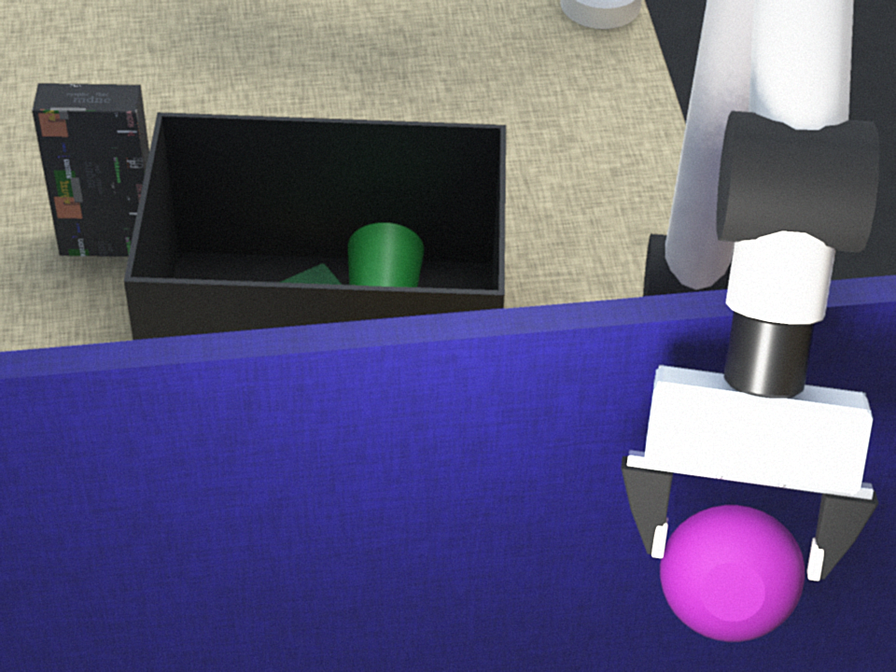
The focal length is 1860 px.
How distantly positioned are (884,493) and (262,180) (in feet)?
2.201

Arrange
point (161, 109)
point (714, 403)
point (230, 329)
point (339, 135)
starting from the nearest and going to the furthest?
point (714, 403) → point (230, 329) → point (339, 135) → point (161, 109)

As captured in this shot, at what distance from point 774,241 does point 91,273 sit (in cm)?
88.8

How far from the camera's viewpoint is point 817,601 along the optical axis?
1.294 metres

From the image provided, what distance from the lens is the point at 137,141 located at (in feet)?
5.267

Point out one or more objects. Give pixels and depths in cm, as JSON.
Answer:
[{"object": "bowl", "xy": [732, 573], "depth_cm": 102.7}]

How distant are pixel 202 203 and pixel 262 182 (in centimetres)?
6.3

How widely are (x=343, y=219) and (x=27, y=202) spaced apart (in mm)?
315

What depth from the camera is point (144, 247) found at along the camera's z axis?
1.524m

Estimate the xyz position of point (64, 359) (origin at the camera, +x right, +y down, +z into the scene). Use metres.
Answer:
(-0.210, 0.013, 1.018)

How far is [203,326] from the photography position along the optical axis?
1.497 metres

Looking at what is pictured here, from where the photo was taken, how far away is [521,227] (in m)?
1.751

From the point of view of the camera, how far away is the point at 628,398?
43.11 inches

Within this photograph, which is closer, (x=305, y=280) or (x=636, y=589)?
(x=636, y=589)

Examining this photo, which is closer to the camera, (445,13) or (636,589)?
(636,589)

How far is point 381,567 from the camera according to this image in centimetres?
119.0

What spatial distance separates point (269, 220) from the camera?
1681mm

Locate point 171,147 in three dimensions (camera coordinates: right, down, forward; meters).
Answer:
(-0.241, -0.164, 1.618)
